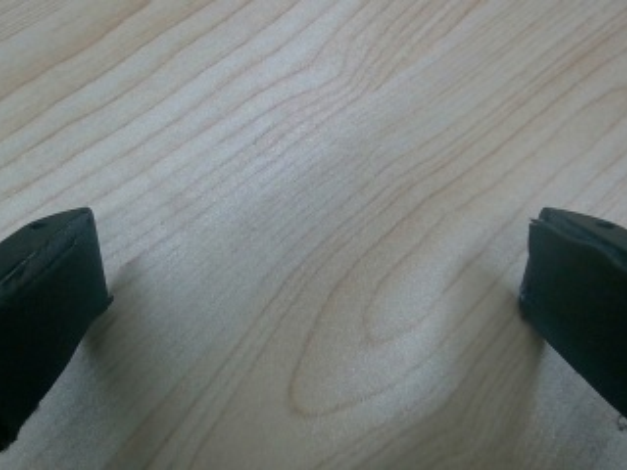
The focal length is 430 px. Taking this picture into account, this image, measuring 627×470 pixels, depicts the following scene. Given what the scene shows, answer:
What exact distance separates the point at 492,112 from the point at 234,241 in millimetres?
79

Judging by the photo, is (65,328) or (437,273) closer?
(65,328)

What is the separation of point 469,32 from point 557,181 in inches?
2.09

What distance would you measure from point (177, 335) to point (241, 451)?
27 millimetres

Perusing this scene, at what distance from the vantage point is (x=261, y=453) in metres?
0.083

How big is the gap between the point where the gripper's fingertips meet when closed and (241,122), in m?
0.038

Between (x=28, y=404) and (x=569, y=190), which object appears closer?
(x=28, y=404)

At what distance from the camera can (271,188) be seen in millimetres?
105

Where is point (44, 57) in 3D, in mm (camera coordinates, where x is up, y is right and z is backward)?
(51, -77, -116)

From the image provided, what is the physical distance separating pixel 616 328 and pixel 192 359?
76 millimetres

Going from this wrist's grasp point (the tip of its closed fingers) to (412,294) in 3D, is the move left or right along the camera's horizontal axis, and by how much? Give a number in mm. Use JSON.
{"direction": "right", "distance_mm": 21}

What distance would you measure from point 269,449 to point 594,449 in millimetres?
65

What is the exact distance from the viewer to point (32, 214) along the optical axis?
0.320ft

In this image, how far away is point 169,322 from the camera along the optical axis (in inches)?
3.58

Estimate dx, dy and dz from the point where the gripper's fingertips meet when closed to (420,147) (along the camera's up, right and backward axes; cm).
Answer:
(2.5, 2.6, -0.2)

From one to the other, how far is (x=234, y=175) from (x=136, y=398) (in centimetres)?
5.6

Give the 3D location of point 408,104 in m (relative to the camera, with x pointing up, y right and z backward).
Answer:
(0.036, 0.026, -0.119)

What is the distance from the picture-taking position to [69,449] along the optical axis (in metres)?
0.080

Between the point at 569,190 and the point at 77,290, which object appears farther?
the point at 569,190

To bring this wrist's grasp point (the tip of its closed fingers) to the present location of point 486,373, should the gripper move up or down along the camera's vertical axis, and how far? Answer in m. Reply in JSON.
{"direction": "down", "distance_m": 0.027}

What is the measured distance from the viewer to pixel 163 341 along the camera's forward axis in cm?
8.9

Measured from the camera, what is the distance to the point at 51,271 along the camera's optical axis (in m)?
0.065

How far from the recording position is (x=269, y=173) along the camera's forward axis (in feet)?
0.351

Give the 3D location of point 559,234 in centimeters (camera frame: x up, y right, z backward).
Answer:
(0.0, 4.3, -7.8)

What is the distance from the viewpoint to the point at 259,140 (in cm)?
11.0

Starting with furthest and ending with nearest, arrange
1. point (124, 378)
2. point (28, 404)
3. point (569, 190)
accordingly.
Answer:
point (569, 190)
point (124, 378)
point (28, 404)

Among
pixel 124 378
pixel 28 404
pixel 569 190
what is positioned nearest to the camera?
pixel 28 404
